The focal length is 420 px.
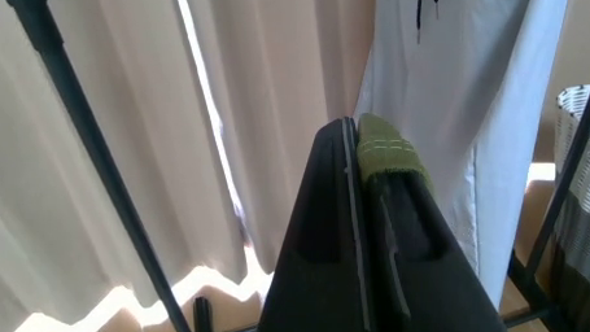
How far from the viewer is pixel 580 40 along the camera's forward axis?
0.901 m

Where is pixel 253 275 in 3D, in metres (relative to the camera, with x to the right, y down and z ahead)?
(-0.101, 0.281, 1.109)

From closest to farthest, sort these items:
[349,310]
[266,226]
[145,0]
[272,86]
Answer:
[349,310], [145,0], [272,86], [266,226]

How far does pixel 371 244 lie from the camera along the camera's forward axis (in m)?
0.089

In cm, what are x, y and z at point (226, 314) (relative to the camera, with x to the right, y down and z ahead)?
(-16.1, 35.9, 105.0)

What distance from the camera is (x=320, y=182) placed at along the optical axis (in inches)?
4.14

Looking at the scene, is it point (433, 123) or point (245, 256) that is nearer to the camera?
point (433, 123)

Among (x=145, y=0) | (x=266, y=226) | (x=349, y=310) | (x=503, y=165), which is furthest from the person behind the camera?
(x=266, y=226)

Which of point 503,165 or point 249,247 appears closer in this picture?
point 503,165

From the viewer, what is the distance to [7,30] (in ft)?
1.973

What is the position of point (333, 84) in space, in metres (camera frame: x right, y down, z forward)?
(0.078, -0.155, 0.796)

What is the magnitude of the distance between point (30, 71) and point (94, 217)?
1.141ft

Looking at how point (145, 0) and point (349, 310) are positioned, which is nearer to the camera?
point (349, 310)

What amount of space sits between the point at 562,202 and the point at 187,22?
745 mm

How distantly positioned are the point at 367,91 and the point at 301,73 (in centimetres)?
13.0

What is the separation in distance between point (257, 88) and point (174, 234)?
1.400 ft

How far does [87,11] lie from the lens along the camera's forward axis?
653 millimetres

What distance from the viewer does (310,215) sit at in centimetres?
9.5

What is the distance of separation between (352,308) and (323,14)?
68.4cm

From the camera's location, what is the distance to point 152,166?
2.878 feet

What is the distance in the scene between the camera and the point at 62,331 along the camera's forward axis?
1076 mm

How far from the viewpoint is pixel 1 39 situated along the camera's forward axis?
24.27 inches

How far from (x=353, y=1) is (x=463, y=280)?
2.343 ft
